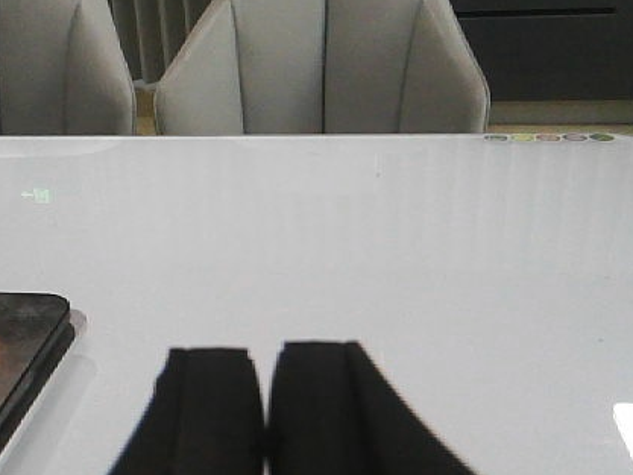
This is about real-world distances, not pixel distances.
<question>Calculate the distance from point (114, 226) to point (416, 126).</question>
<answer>57.1 centimeters</answer>
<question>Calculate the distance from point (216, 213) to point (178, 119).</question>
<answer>45.5 centimeters</answer>
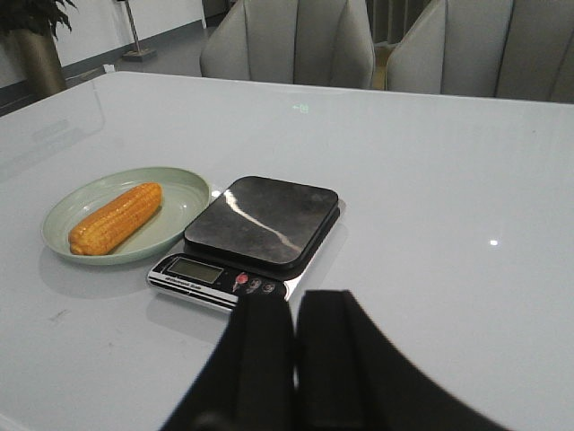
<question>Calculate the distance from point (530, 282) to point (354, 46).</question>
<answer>81.7 centimeters</answer>
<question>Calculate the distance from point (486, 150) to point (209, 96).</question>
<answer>56.4 centimeters</answer>
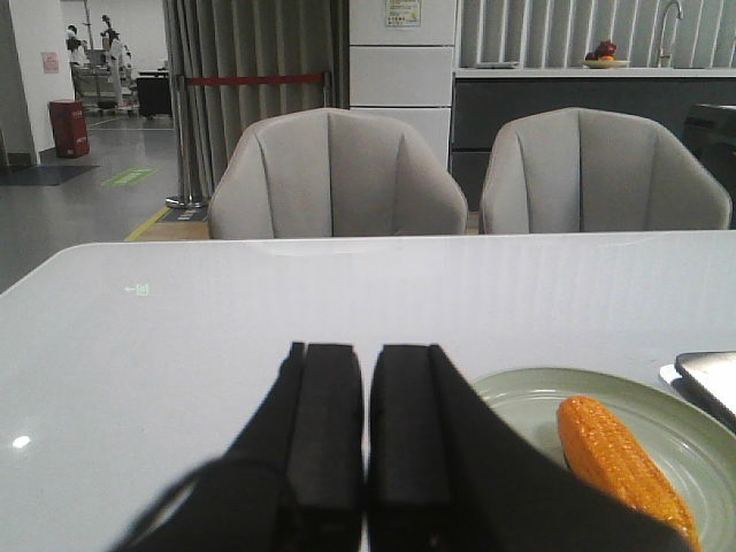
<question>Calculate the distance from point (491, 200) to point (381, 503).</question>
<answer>106.5 centimeters</answer>
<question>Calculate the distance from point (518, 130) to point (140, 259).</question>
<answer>79.1 centimeters</answer>
